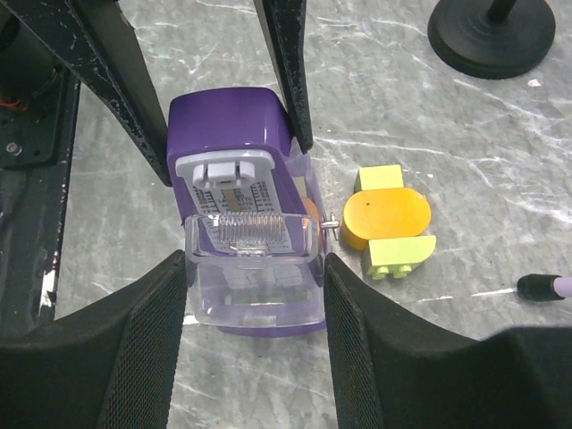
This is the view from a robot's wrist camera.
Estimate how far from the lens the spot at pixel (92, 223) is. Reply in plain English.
The distance from the camera to the spot at pixel (92, 223) is 13.2 inches.
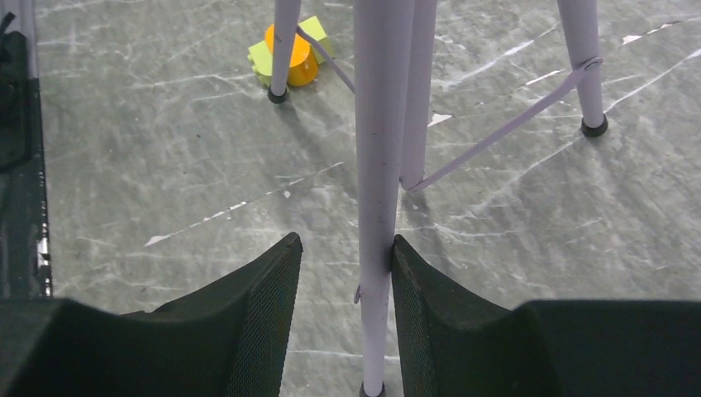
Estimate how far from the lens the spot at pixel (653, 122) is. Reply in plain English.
The distance from the camera to the spot at pixel (653, 122) is 12.2 inches.
